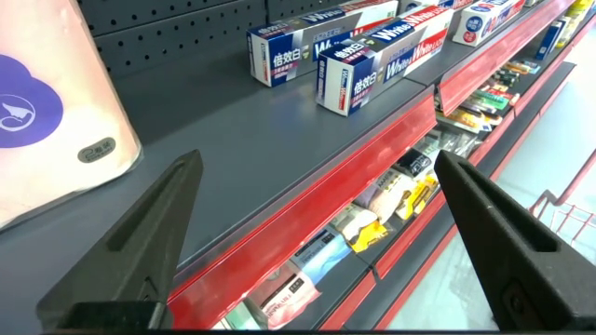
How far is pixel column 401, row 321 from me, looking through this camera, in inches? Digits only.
40.5
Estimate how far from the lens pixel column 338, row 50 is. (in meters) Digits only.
0.302
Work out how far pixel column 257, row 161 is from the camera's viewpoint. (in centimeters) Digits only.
27.2
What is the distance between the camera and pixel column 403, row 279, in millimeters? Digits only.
1008
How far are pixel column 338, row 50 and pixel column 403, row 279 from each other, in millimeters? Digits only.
908
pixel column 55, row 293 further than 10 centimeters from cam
no
